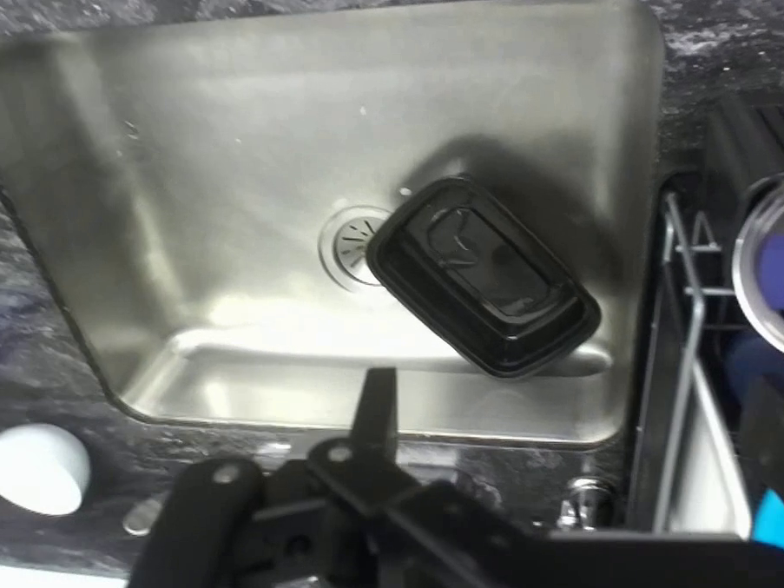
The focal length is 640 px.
### Check the length of the black container near (x=458, y=259).
close to 0.222 m

### Tell me the distance from the viewpoint to the black container near (x=458, y=259).
Close to 0.658 m.

### What's the depth of the drain near (x=350, y=228) in this frame?
Depth: 0.674 m.

